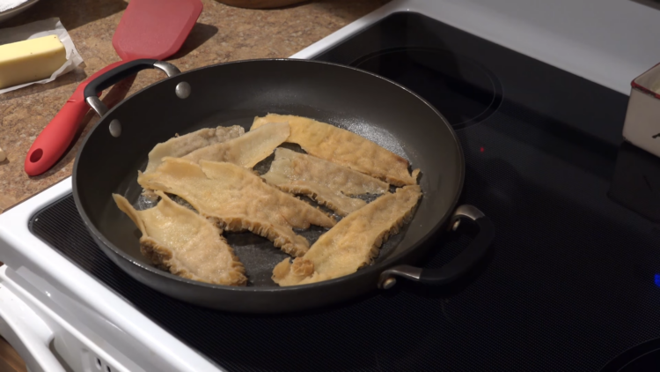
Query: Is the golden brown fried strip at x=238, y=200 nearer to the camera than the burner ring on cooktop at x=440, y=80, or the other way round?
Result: golden brown fried strip
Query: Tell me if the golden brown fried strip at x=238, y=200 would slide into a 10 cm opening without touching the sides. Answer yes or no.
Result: yes
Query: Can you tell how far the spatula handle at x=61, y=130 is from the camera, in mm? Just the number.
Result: 712
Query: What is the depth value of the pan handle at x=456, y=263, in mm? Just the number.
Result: 560
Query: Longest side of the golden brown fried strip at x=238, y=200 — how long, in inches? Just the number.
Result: 6.2
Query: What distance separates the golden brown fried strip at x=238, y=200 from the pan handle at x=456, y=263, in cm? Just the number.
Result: 19.4
